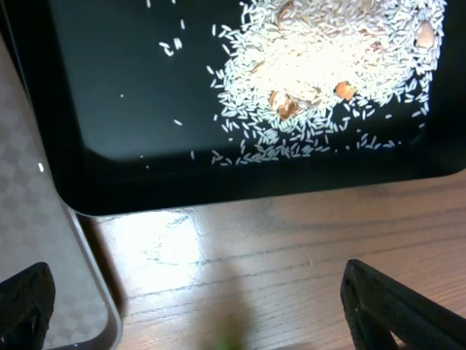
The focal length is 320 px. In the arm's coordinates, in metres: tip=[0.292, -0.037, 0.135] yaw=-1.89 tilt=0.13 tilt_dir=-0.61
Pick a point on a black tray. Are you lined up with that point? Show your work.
Black tray: at (89, 56)
Spot straight below the gripper: (185, 162)
Error right in the picture ≈ -0.063 m
Error up in the picture ≈ 0.072 m
Picture right, in the arm's axes = (cos(yaw), sin(yaw)) = (cos(-1.89), sin(-1.89)) = (-0.314, -0.949)
Picture up, in the arm's axes = (-sin(yaw), cos(yaw)) = (0.949, -0.314)
Move = error right · picture right + error up · picture up = -0.063 · (-0.314, -0.949) + 0.072 · (0.949, -0.314) = (0.088, 0.037) m
Target = tip + move = (0.292, -0.037) + (0.088, 0.037) = (0.380, 0.000) m
Length of the move = √(0.088² + 0.037²) = 0.095 m
Lined up (within 0.02 m)? 0.095 ≥ 0.02, so no
